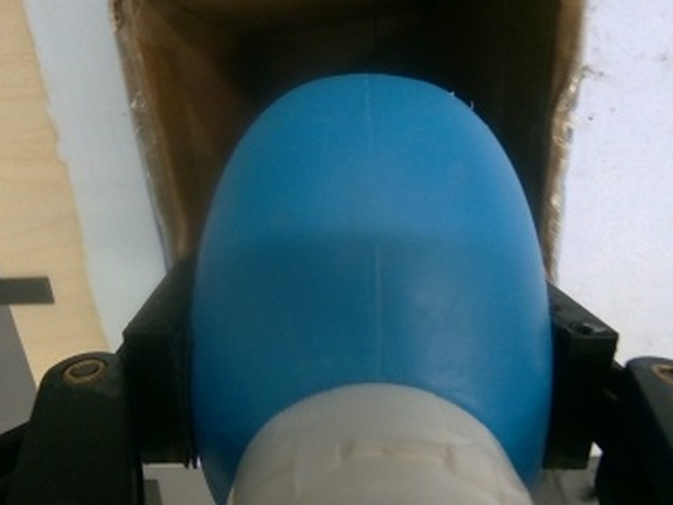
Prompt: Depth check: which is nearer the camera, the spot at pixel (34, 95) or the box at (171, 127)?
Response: The box at (171, 127) sits closer.

